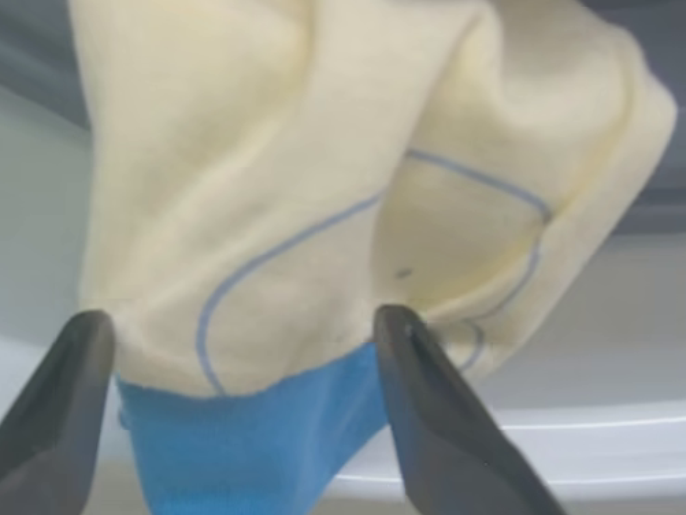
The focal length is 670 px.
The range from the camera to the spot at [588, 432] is 17.0 centimeters.
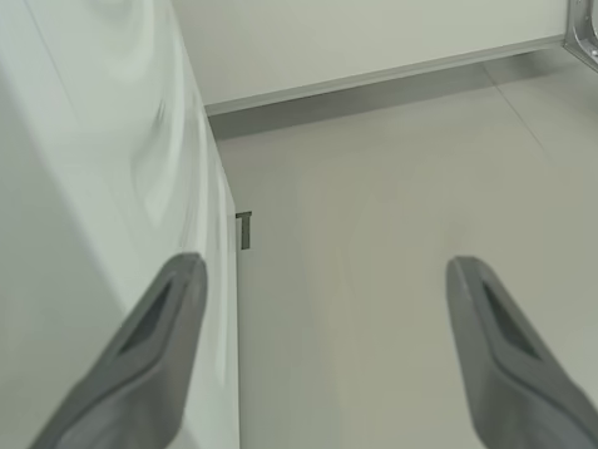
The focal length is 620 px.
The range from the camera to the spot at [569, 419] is 7.4 centimeters.
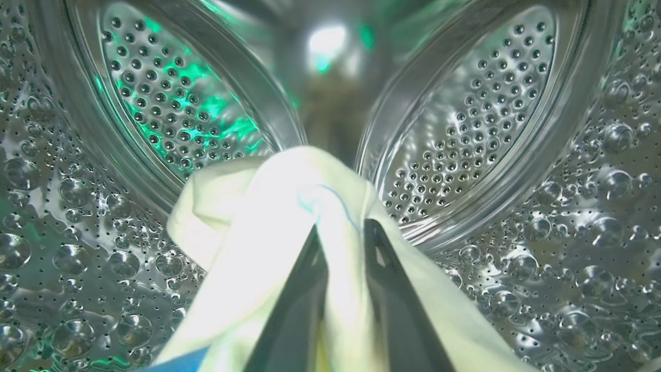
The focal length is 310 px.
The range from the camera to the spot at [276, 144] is 33.4 centimeters.
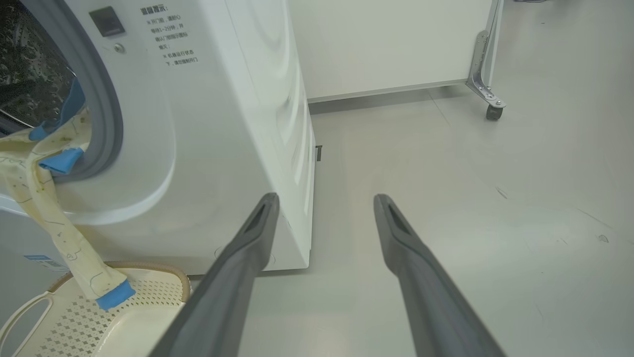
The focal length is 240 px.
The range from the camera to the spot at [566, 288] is 40.8 centimeters.
